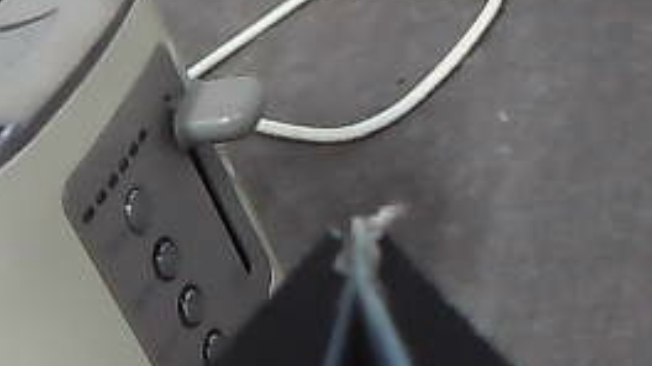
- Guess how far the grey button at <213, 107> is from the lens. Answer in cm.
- 36.8 centimeters
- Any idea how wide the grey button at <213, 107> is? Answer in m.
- 0.029 meters
